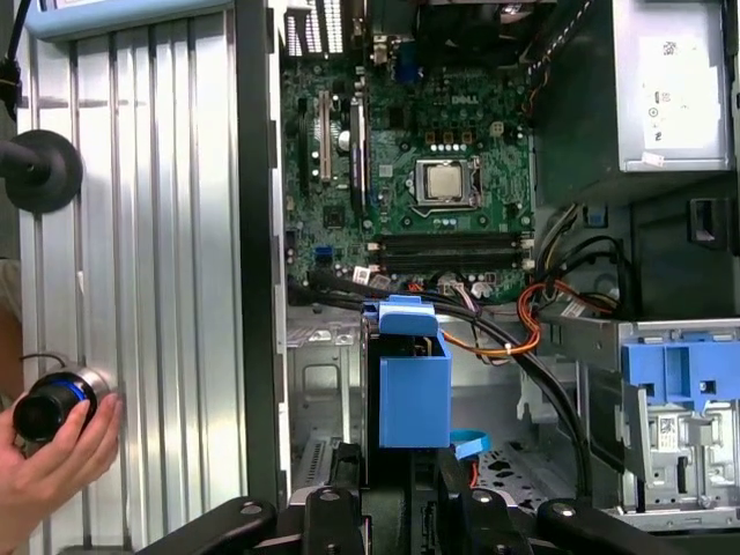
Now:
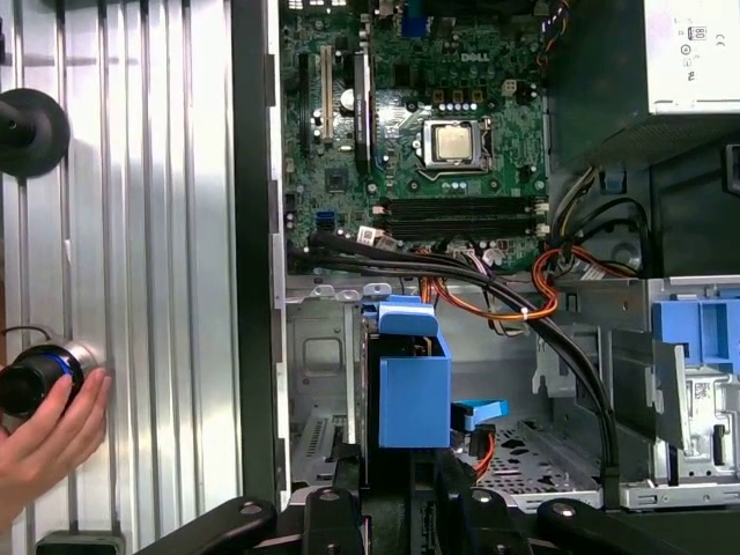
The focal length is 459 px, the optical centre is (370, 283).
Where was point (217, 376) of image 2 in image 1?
[223, 398]
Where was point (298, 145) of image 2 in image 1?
[298, 183]
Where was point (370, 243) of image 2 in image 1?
[365, 282]
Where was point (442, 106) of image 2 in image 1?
[433, 147]
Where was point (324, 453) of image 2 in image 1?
[323, 478]
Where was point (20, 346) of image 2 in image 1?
[36, 373]
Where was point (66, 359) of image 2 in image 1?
[80, 385]
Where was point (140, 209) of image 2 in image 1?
[149, 243]
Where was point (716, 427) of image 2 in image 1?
[680, 458]
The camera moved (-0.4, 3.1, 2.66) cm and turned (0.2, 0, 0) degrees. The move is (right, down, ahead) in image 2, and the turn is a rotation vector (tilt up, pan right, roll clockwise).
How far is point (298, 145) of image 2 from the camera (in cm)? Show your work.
Match in image 1: (298, 183)
Lens distortion: small
With the camera's turn undone = (298, 183) rotated by (-0.2, 0, 0) degrees = (298, 185)
Shift in y = 185 - 145 = 40 px
Pixels from centre = 185 - 283 = -98 px
Depth = (focal length · move down - pixels from centre · move ahead) / shift = (459 · 3.1 - (-98) · 2.66) / 40 = (1422.9 - (-260.68)) / 40 = 1683.58 / 40 = 42.1 cm
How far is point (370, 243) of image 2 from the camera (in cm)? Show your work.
Match in image 1: (365, 282)
Lens distortion: small
With the camera's turn undone = (365, 282) rotated by (-0.2, 0, 0) degrees = (365, 284)
Shift in y = 284 - 243 = 41 px
Pixels from centre = 284 - 283 = 1 px
Depth = (focal length · move down - pixels from centre · move ahead) / shift = (459 · 3.1 - 1 · 2.66) / 41 = (1422.9 - 2.66) / 41 = 1420.24 / 41 = 34.6 cm
